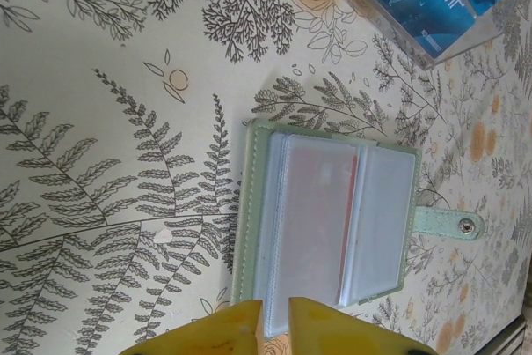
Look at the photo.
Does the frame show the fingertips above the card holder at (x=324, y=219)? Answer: No.
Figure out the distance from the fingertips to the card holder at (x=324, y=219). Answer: Roughly 8.9 cm.
